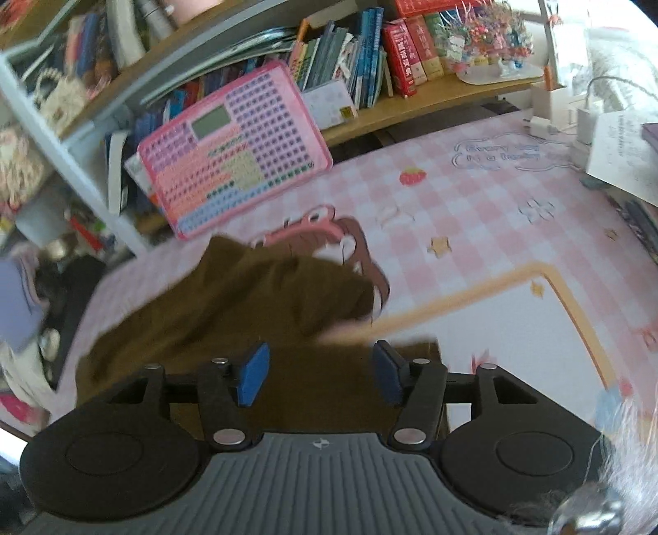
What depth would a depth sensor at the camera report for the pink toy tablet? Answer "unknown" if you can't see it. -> 47.7 centimeters.
